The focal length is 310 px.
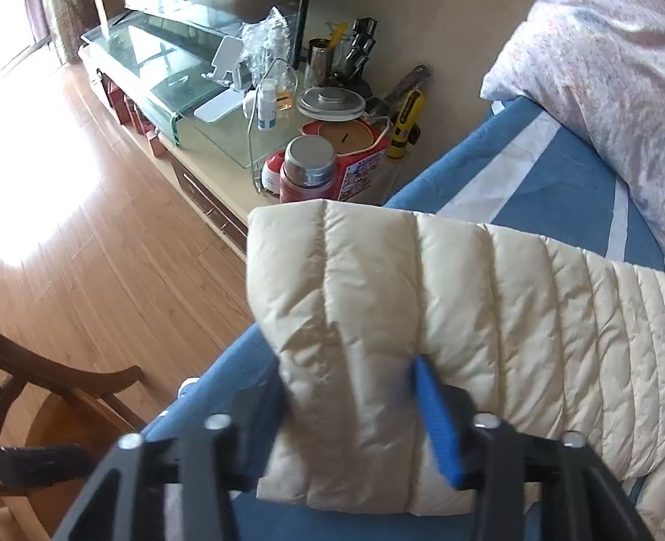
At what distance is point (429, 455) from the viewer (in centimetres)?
10.4

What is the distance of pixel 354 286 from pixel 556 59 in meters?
0.349

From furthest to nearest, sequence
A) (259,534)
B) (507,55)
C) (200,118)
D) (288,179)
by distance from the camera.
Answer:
(200,118), (288,179), (507,55), (259,534)

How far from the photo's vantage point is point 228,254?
88.8 centimetres

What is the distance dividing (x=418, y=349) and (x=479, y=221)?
3.97 inches

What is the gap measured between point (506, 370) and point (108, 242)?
1.137m

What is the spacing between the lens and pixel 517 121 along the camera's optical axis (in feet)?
0.776

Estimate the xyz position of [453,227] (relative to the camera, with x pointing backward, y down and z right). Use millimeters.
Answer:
(-145, -22, 60)

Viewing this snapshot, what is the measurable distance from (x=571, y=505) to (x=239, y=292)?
0.872m

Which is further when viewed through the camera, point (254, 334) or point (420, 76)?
point (420, 76)

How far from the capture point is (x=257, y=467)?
7.0 cm

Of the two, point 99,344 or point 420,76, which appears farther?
point 99,344

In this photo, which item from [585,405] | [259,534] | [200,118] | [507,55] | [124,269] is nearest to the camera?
[259,534]

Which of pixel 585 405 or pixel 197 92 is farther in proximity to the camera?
pixel 197 92

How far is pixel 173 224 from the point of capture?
905mm

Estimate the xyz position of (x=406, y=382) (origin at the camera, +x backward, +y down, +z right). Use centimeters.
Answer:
(-11.2, 4.3, 2.8)

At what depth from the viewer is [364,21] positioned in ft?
1.559

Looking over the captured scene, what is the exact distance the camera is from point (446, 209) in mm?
173

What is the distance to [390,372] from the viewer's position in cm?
11.1

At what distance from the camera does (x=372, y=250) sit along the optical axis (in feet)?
0.424

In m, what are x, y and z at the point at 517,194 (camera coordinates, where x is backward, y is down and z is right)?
(-0.192, -0.057, 0.133)

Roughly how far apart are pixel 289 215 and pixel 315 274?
0.103 ft

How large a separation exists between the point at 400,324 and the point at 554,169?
0.760ft
